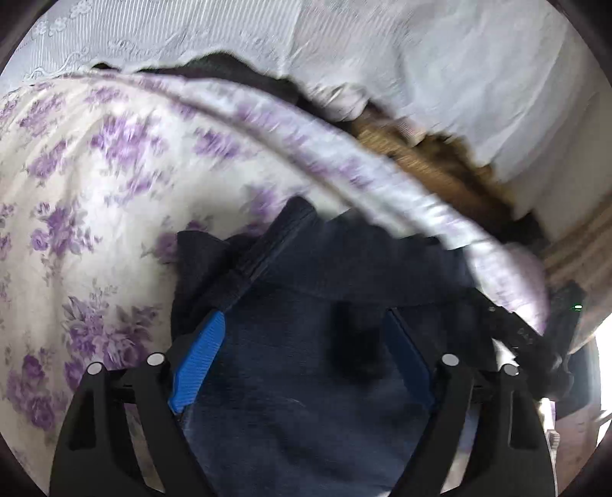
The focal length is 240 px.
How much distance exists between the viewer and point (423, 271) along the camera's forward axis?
183 millimetres

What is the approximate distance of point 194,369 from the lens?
75 millimetres

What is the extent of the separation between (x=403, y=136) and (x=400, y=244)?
305 mm

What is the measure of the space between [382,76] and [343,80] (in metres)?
0.066

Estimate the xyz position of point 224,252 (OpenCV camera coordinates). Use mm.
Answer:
(-44, 1, 127)

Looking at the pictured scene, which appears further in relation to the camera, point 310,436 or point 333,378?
point 333,378

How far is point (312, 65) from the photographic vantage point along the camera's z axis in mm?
284

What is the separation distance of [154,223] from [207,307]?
7.5 cm

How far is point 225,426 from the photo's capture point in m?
0.089

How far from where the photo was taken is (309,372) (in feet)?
0.403

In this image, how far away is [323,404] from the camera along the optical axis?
0.113 meters

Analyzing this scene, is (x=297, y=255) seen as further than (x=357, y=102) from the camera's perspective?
No

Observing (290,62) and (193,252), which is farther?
(290,62)

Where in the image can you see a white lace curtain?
(191, 34)

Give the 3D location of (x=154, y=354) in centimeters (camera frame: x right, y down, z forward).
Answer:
(-5.6, 3.9, 7.0)

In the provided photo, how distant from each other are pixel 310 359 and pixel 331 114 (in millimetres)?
383

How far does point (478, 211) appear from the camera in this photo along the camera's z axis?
1.699ft

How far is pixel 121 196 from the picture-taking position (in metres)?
0.126

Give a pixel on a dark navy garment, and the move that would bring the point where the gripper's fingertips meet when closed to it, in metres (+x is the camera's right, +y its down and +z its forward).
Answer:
(306, 382), offset (0.003, 0.040, -0.012)
